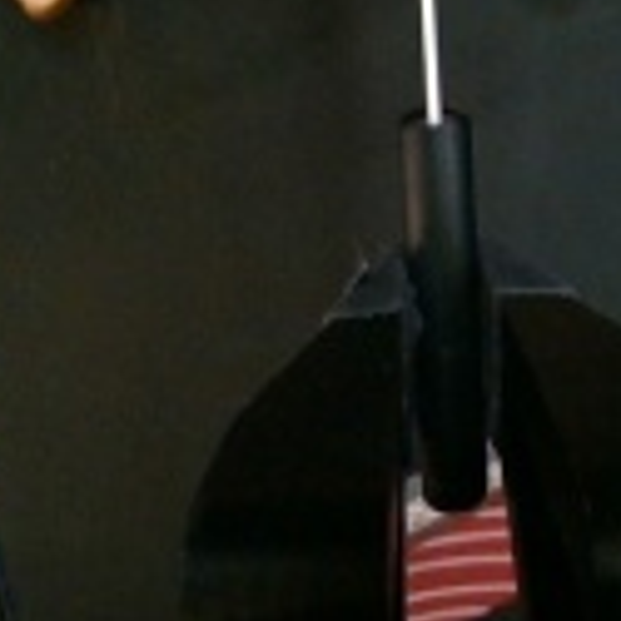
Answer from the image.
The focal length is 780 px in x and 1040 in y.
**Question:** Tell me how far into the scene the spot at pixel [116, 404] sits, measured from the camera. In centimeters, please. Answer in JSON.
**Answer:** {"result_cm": 32.0}

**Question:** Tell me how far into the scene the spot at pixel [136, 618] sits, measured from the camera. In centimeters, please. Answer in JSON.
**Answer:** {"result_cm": 33.3}

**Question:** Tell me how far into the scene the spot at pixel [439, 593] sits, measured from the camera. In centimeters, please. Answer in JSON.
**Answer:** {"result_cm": 26.7}

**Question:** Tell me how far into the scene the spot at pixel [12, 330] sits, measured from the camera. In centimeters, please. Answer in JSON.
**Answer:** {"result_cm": 32.7}

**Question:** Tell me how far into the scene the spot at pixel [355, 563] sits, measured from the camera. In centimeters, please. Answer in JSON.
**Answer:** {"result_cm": 7.5}

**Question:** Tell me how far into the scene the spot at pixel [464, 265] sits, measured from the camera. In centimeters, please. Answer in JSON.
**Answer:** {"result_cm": 12.1}

